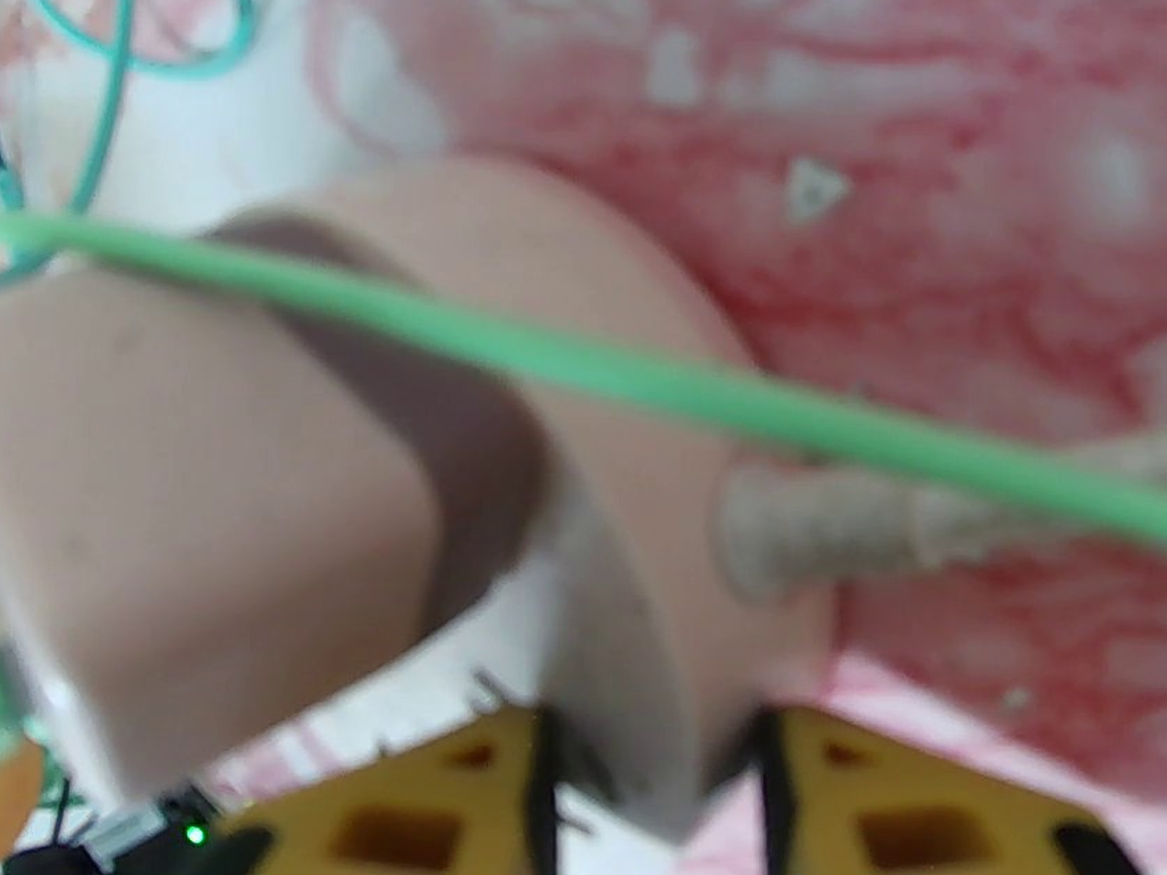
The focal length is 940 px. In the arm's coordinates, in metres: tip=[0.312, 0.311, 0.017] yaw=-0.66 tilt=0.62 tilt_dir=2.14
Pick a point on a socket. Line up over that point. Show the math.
Socket: pixel (640, 573)
Spot straight below the gripper: (690, 761)
Error right in the picture ≈ -0.001 m
Error up in the picture ≈ 0.029 m
Picture right, in the arm's axes = (cos(yaw), sin(yaw)) = (cos(-0.66), sin(-0.66)) = (0.790, -0.613)
Picture up, in the arm's axes = (-sin(yaw), cos(yaw)) = (0.613, 0.790)
Move = error right * picture right + error up * picture up = -0.001 * (0.790, -0.613) + 0.029 * (0.613, 0.790) = (0.017, 0.024) m
New position = tip + move = (0.312, 0.311) + (0.017, 0.024) = (0.329, 0.335) m
Distance to move = sqrt(0.017^2 + 0.024^2) = 0.029 m
Already lined up (within 0.02 m)? 0.029 >= 0.02, so no
